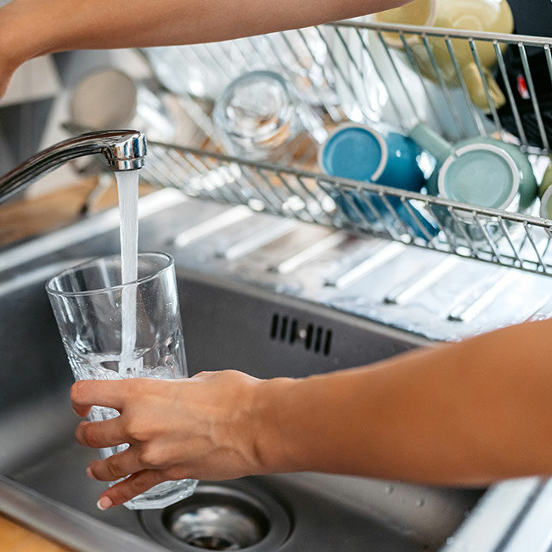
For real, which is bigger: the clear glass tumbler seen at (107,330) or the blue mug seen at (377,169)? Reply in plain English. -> The clear glass tumbler, by longest dimension.
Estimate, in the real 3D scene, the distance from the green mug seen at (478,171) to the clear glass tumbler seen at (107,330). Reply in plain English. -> About 10.7 in, straight-line.
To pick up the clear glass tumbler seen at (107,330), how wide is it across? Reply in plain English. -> Roughly 2.9 in.
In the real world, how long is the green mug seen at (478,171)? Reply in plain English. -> Roughly 3.6 in at its longest.
